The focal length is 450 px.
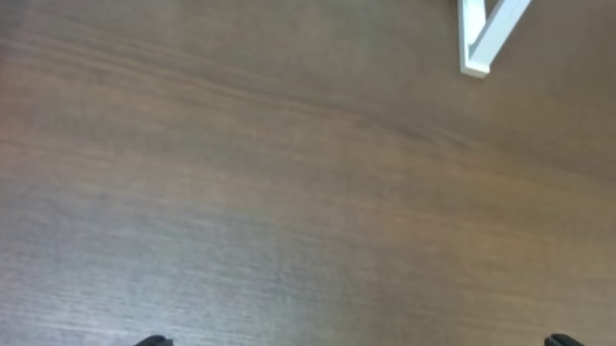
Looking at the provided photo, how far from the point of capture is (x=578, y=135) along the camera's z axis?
42.7 centimetres

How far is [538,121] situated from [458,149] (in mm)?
104

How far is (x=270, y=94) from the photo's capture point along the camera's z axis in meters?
0.370

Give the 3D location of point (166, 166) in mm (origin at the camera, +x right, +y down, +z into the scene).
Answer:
(-97, -4, 326)

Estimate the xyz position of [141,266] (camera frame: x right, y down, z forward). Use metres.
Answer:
(-0.104, 0.059, 0.293)

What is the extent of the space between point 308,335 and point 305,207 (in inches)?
3.58

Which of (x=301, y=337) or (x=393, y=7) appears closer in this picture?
(x=301, y=337)

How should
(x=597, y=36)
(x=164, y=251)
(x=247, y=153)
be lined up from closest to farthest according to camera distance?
(x=164, y=251)
(x=247, y=153)
(x=597, y=36)

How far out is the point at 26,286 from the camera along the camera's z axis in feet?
0.904

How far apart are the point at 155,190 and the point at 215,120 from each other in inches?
2.75

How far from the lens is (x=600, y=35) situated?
505 mm

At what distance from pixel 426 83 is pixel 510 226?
150 millimetres

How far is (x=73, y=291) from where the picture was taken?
0.279m

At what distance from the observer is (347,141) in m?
0.367

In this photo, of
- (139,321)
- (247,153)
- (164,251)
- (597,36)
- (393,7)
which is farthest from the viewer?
(597,36)

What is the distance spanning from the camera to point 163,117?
13.46 inches

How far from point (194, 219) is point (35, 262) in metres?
0.093

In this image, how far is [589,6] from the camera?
525 mm

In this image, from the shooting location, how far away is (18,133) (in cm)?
31.5

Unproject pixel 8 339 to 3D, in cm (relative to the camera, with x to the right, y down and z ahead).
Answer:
(-16.5, 9.3, 26.2)

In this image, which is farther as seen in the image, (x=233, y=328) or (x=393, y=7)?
(x=393, y=7)

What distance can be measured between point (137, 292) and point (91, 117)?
0.127 metres
